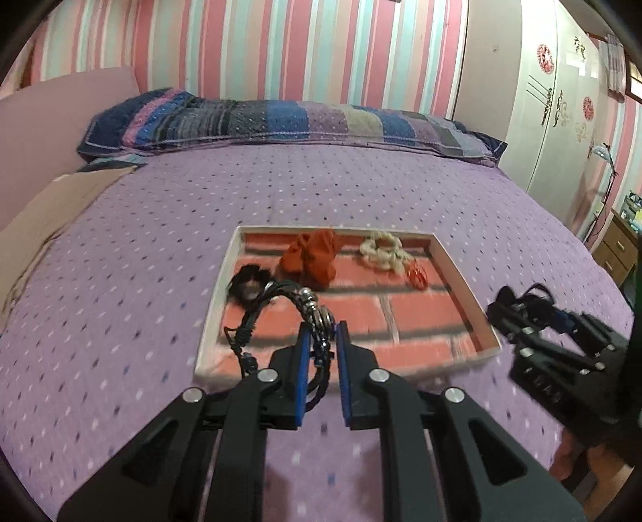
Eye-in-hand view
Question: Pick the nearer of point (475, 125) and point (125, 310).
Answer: Point (125, 310)

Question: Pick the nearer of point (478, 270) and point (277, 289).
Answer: Point (277, 289)

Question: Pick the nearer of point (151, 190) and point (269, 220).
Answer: Point (269, 220)

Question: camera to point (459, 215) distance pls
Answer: Around 55.4 cm

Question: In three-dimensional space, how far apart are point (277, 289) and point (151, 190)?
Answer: Around 61.9 cm

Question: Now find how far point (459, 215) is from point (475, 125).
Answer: Around 126.4 cm

